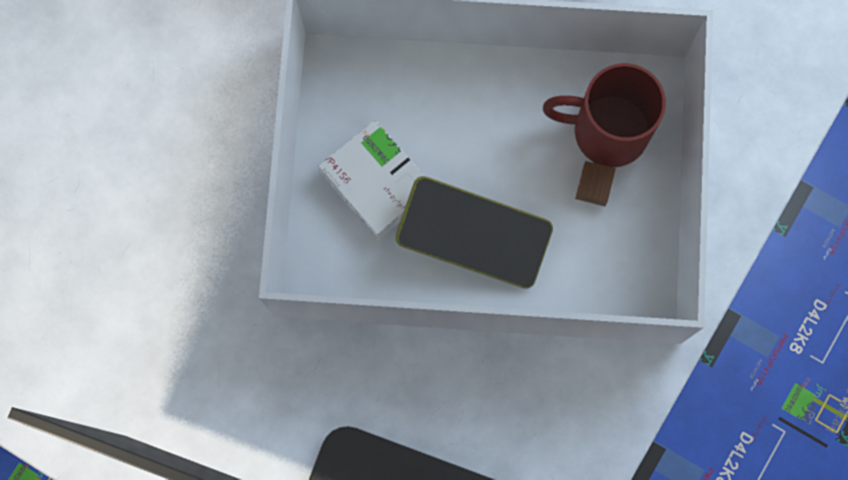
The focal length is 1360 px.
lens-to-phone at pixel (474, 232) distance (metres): 1.32
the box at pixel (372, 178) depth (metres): 1.34
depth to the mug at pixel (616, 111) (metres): 1.38
